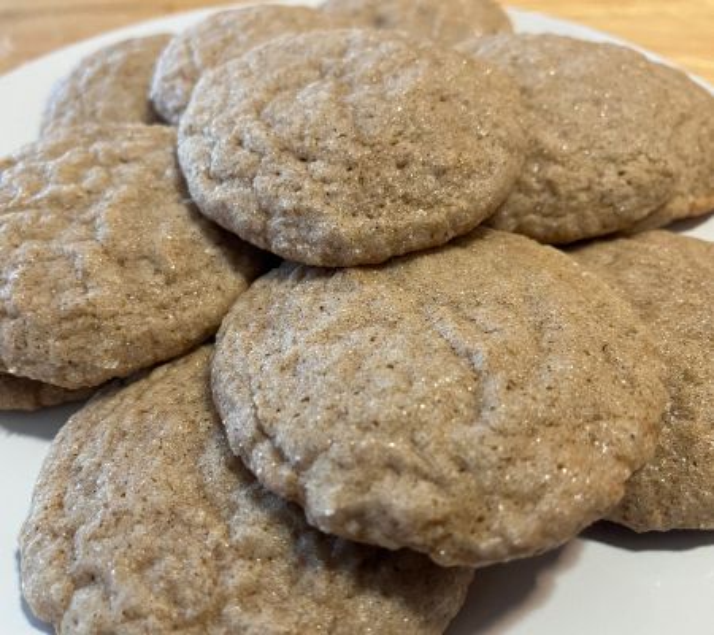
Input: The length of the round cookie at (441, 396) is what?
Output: I make the round cookie at (441, 396) about 73 millimetres.
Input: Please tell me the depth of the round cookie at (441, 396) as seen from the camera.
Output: Somewhere near 198 millimetres.
